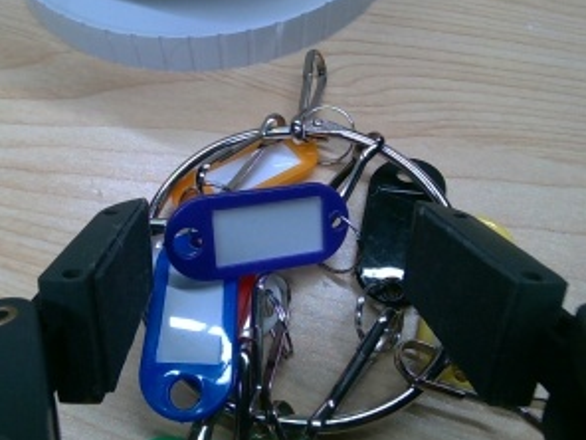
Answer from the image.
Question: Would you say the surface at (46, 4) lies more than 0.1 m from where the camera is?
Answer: yes

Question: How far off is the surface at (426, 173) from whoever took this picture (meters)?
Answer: 0.132 m

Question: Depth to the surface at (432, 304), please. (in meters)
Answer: 0.087 m

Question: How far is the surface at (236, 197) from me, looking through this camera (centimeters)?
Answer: 10.3 cm

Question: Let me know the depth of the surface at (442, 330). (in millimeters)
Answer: 85 mm

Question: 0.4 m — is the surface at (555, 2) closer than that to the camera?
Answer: yes

